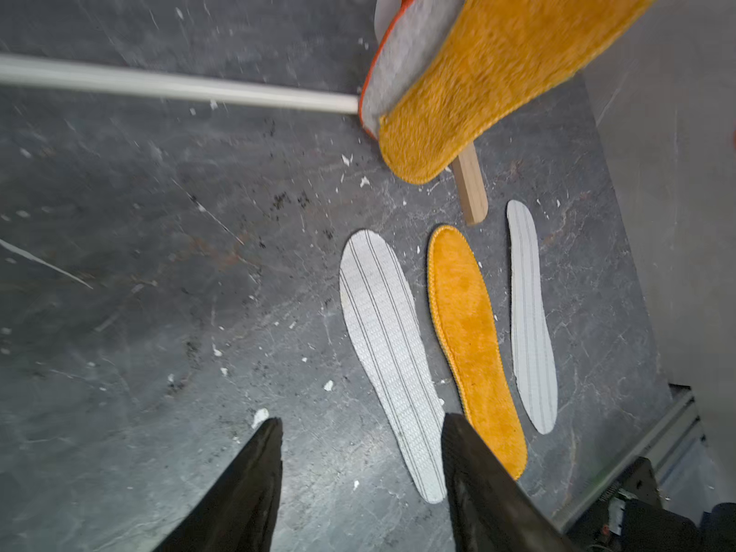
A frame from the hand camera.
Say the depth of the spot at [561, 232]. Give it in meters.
0.427 m.
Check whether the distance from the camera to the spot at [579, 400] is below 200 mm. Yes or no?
No.
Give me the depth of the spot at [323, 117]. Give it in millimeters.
271 mm.
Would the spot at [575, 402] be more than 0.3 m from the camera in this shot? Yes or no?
Yes.
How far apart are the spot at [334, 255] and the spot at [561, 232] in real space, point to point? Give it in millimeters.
342 mm.
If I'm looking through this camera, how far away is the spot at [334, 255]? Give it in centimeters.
25.6 cm.
